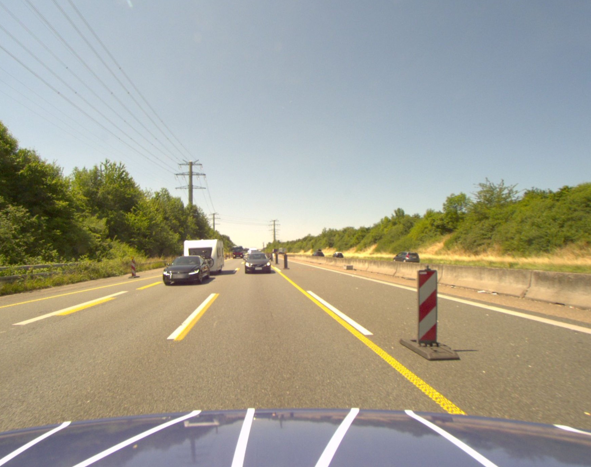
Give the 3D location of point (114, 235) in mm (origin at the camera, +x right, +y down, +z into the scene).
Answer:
(-23388, 231, 36311)

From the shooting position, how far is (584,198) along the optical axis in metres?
34.2

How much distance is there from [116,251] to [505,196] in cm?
5115

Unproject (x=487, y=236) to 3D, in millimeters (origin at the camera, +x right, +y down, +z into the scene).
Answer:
(23897, 588, 43632)

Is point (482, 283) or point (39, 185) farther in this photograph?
point (39, 185)

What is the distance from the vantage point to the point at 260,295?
1107 cm

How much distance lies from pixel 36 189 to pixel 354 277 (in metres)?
24.3

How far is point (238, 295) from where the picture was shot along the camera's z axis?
36.6 ft

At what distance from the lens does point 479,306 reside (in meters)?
8.80

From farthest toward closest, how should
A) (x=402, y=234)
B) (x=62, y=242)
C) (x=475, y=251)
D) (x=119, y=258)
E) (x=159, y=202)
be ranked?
(x=402, y=234) → (x=159, y=202) → (x=475, y=251) → (x=119, y=258) → (x=62, y=242)

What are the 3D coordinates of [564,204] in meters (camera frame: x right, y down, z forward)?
(26.61, -2.74, 35.91)

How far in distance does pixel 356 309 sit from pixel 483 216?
46.9m

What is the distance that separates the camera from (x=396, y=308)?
28.8ft

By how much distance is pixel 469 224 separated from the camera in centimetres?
4841

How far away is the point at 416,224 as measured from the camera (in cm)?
6500

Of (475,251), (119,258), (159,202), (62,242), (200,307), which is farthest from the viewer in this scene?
(159,202)

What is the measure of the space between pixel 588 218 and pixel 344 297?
33.1 m

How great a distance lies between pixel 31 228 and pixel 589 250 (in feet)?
147

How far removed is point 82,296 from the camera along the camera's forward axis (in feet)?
37.4

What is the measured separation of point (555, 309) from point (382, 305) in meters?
4.00

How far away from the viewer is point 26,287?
496 inches

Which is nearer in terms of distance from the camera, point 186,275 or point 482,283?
point 482,283

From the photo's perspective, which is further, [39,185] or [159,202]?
[159,202]
